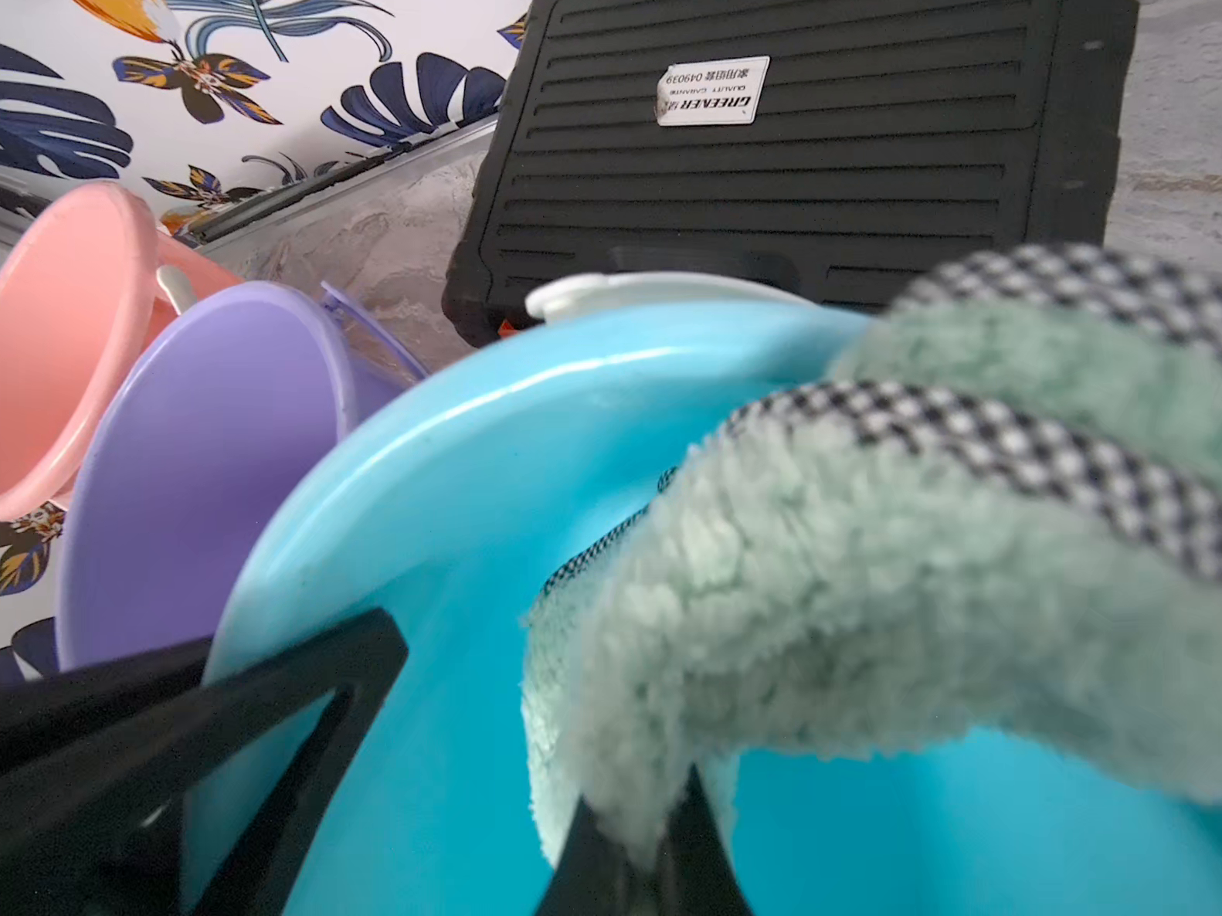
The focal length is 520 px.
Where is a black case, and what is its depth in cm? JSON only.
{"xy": [928, 145], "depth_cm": 25.5}
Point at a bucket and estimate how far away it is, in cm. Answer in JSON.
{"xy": [73, 312], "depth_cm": 40.6}
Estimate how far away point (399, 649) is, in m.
0.137
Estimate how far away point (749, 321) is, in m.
0.075
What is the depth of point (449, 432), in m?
0.094
